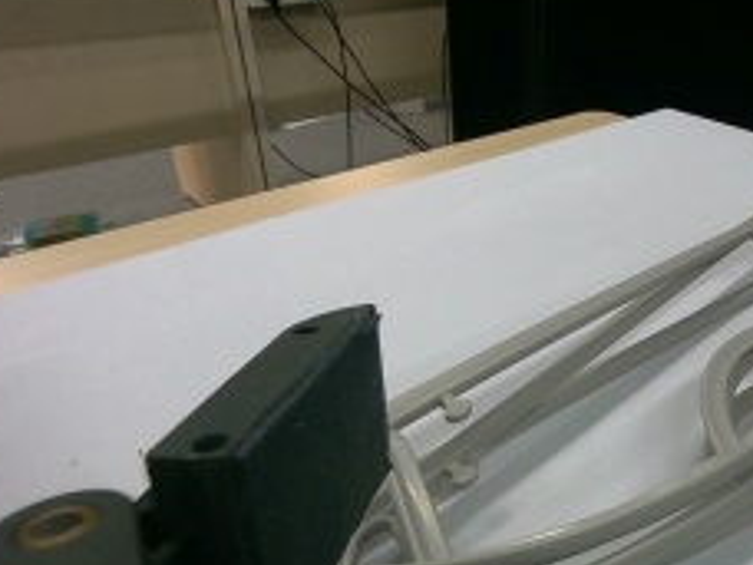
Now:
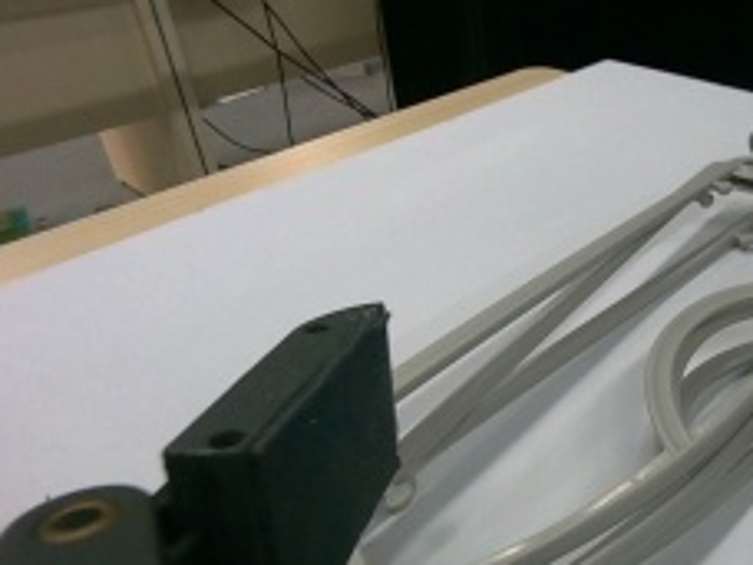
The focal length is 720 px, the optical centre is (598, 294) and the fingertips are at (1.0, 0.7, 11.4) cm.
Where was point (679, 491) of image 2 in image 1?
[728, 493]
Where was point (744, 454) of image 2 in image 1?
out of view
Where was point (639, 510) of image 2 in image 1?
[691, 505]
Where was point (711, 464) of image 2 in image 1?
out of view
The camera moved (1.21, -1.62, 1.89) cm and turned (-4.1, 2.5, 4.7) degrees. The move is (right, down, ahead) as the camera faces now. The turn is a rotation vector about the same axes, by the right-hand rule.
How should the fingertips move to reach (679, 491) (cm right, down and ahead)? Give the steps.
Match in image 1: (728, 493)
Lens distortion: small
Corrected for the turn = (728, 493) rotated by (4.1, -2.5, -4.7) degrees = (707, 428)
Parallax in y = 428 - 491 = -63 px
Pixels from centre = 428 - 294 = 134 px
Depth = (focal length × move down - pixels from centre × move ahead) / parallax = (720 × (-1.62) - 134 × 1.89) / (-63) = (-1166.4 - 253.26) / (-63) = -1419.66 / (-63) = 22.5 cm
Right of the camera = (x - centre x) × depth / focal length = (679 - 598) × 22.5 / 720 = 2.5 cm
Down from the camera = (y - centre y) × depth / focal length = (491 - 294) × 22.5 / 720 = 6.2 cm
Offset = (right, down, depth) - fingertips = (2.5, 6.2, 22.5) - (1.0, 0.7, 11.4) = (1.5, 5.5, 11.1) cm
Would closing now pinch that exact spot? no
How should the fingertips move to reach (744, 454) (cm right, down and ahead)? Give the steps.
Match in image 1: out of view, so can't triangulate
Depth ≈ 25.1 cm
Right of the camera = (x - centre x) × depth / focal length = (744 - 598) × 25.1 / 720 = 5.1 cm
Down from the camera = (y - centre y) × depth / focal length = (454 - 294) × 25.1 / 720 = 5.6 cm
Offset = (right, down, depth) - fingertips = (5.1, 5.6, 25.1) - (1.0, 0.7, 11.4) = (4.1, 4.9, 13.7) cm
Would closing now pinch that exact spot? no
